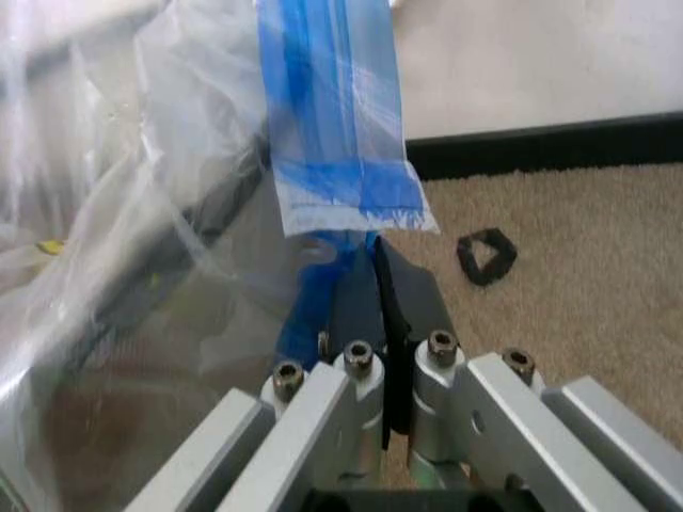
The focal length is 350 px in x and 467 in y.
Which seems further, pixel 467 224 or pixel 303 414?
pixel 467 224

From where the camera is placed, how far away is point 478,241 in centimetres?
41.6

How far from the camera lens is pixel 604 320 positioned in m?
0.34

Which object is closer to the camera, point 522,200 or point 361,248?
point 361,248

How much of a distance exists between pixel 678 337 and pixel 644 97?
0.21 meters

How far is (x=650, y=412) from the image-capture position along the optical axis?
0.935ft

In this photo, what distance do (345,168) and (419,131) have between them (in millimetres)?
358

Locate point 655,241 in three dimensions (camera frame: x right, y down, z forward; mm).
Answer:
(344, -13, 371)

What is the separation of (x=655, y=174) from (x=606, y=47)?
144 millimetres

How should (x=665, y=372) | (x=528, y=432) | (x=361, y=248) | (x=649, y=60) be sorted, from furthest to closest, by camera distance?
1. (x=649, y=60)
2. (x=665, y=372)
3. (x=361, y=248)
4. (x=528, y=432)

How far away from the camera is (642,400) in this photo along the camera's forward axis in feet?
0.95

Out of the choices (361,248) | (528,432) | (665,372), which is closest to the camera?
(528,432)

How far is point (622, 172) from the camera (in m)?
0.43

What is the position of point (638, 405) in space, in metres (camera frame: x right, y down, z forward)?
(0.254, 0.094, 0.290)

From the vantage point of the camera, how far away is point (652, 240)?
373 millimetres

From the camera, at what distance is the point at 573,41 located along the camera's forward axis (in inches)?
14.49

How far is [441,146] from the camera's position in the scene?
0.46m

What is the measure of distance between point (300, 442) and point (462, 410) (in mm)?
39

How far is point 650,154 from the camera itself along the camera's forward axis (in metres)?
0.42

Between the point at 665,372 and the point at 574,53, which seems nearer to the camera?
the point at 665,372

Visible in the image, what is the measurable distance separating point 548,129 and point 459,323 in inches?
8.78

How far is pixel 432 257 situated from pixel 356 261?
317 mm

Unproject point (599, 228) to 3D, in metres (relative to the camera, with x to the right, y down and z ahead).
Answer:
(0.299, -0.025, 0.393)
